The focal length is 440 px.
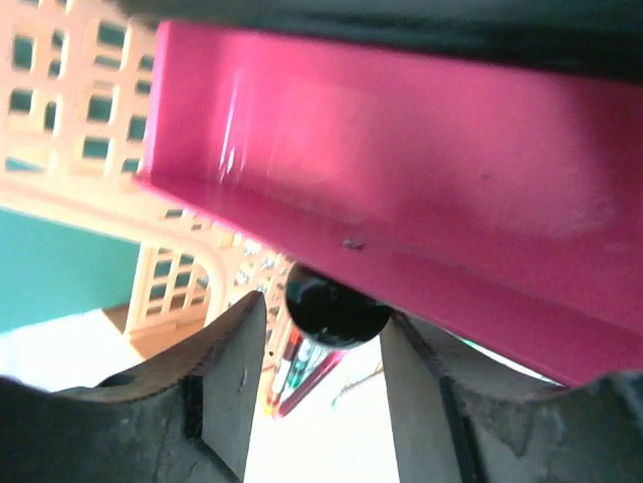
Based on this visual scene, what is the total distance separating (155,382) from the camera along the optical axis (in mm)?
72

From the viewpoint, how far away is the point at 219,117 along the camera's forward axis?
0.160 metres

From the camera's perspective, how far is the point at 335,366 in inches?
12.46

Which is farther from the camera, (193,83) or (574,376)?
(193,83)

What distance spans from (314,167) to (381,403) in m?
0.206

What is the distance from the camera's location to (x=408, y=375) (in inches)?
3.85

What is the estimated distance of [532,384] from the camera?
0.228 feet

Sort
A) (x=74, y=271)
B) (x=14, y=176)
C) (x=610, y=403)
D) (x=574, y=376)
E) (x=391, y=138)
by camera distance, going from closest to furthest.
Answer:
1. (x=610, y=403)
2. (x=574, y=376)
3. (x=391, y=138)
4. (x=14, y=176)
5. (x=74, y=271)

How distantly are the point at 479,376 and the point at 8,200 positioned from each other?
0.161 m

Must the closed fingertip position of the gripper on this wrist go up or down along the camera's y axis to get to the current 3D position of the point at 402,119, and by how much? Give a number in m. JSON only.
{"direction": "up", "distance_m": 0.055}

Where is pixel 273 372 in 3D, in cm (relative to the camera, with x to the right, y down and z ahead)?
(-3.8, 10.5, 34.7)

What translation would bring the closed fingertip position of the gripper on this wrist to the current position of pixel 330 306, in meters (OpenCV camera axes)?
(0.002, -0.002, -0.028)

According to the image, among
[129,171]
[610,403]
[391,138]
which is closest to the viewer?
[610,403]

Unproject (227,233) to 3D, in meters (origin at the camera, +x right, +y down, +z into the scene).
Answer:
(-0.052, -0.004, 0.241)

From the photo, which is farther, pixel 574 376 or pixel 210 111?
pixel 210 111

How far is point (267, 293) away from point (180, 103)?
166mm

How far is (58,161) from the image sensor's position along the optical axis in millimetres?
157

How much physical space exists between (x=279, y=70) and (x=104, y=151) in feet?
0.272

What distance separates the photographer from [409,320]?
11.1 cm

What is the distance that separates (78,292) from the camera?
0.313 meters

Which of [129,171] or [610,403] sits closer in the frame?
[610,403]

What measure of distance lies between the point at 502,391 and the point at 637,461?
34mm

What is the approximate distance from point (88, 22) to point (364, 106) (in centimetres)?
9.6

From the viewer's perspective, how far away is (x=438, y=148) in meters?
0.122

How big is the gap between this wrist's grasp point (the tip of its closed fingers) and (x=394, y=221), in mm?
38

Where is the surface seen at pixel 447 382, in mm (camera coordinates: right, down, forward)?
(21, 23, 71)

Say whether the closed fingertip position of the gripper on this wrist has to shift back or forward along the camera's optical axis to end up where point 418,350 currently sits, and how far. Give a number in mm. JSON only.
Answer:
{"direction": "back", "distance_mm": 59}
